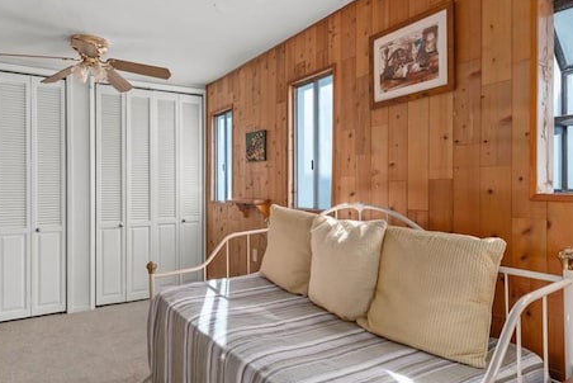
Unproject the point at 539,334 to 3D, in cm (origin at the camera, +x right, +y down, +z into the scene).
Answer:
(104, 59, 174)

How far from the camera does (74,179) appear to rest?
391cm

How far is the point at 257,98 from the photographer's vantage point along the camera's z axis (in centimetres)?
365

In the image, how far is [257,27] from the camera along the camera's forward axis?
299 centimetres

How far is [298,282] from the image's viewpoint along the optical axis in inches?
94.9

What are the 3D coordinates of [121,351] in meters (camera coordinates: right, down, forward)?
(-1.22, 1.18, 2.97)

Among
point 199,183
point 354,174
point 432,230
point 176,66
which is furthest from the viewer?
point 199,183

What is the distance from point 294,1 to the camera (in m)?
2.58

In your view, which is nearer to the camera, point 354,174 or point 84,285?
point 354,174

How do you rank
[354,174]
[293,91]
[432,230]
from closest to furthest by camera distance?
[432,230], [354,174], [293,91]

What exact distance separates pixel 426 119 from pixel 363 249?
2.51 ft

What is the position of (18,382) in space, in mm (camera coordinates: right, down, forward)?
(-1670, 1186, 2476)

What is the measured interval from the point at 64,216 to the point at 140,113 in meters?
1.29

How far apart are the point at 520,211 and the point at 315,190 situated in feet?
5.03

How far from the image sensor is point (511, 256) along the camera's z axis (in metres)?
1.83

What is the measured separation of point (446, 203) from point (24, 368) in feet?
9.36

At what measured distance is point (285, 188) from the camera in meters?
3.28

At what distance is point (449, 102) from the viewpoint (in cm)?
205

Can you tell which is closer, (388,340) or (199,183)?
(388,340)

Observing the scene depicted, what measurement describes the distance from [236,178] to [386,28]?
216 cm

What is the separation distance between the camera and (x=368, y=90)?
8.20 feet

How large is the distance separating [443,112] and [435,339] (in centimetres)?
109

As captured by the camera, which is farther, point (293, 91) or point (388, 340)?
point (293, 91)
